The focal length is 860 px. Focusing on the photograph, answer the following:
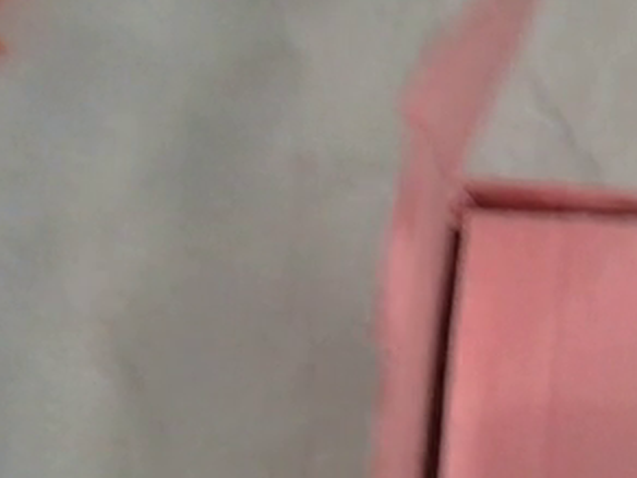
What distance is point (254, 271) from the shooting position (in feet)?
0.822

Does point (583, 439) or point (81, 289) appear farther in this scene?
point (81, 289)

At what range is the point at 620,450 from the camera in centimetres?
11.5

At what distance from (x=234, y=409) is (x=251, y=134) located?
0.079m

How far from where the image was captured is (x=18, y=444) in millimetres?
265

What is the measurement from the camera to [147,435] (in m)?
0.252

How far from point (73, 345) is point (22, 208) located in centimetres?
4.6

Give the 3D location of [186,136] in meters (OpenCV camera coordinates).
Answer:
(-0.038, -0.029, 0.265)

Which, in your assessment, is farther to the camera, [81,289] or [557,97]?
[81,289]

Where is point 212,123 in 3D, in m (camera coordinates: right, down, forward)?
(-0.030, -0.033, 0.263)

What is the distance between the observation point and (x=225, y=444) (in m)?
0.244

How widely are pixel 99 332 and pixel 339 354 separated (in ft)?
0.243

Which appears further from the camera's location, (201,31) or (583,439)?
(201,31)

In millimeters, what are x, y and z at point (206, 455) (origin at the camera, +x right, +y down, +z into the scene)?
(-32, 62, 246)

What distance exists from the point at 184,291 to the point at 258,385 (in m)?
0.036

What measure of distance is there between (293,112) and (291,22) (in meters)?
0.026

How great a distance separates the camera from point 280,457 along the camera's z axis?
0.783 ft

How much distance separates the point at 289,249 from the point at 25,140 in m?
0.093

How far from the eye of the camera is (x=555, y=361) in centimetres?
12.0

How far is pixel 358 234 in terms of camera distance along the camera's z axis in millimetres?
243

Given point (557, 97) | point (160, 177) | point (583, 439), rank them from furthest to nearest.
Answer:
point (160, 177), point (557, 97), point (583, 439)

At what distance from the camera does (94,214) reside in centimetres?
27.0

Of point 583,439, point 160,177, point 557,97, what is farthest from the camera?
point 160,177
